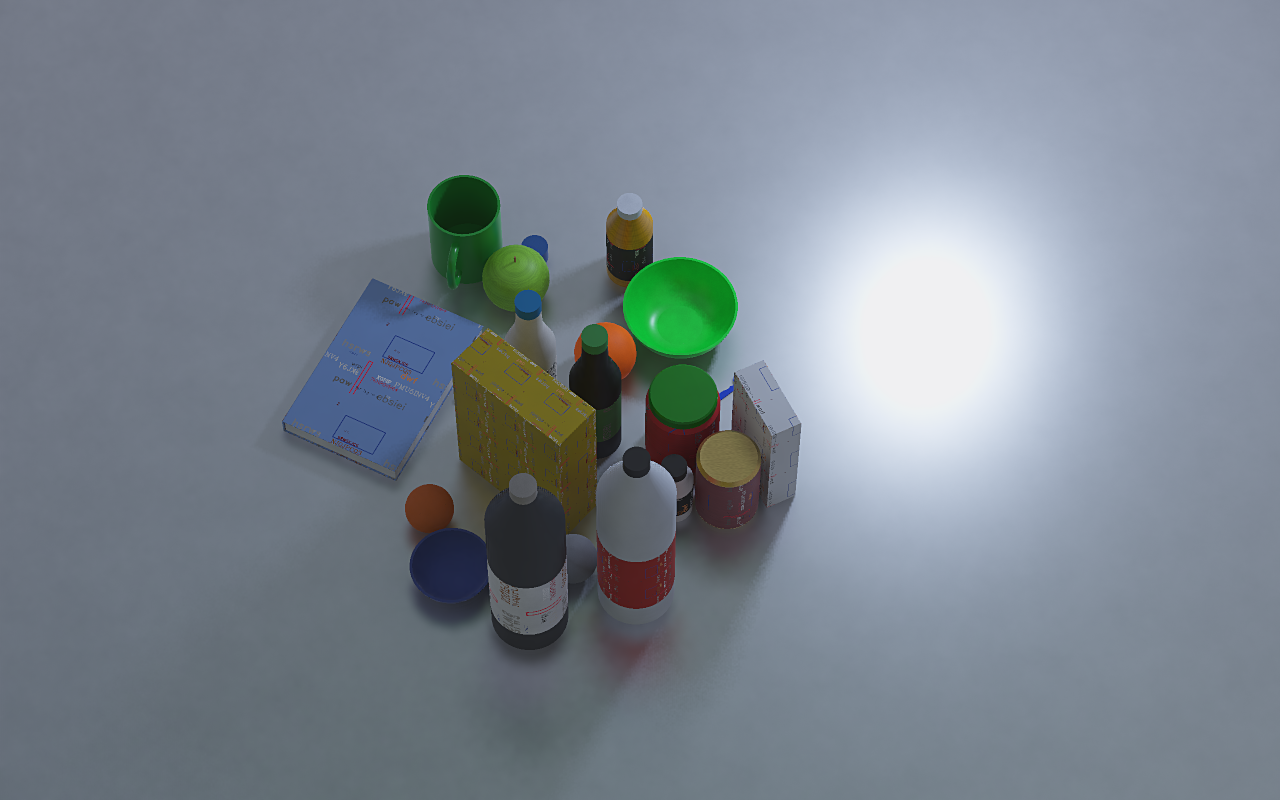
Input: Camera-to-box at (524, 425) range? Measure in centimeters. Reply in plain English.
Output: The box at (524, 425) sits about 388 centimeters away.
Input: Depth estimate for the mug at (463, 228), please. Measure in centimeters. Reply in plain English.
Output: Its depth is about 425 centimeters.
Input: camera to the bottle at (527, 564) distance pls
Measure in centimeters. Reply in plain English.
Output: 379 centimeters or so.
Input: So how far away from us is point (771, 503) in this picture? Measure in centimeters. Reply in plain English.
Output: Roughly 406 centimeters.
Input: What distance is point (625, 243) from the camera at? Measure in centimeters. Reply in plain English.
Output: That's 413 centimeters.
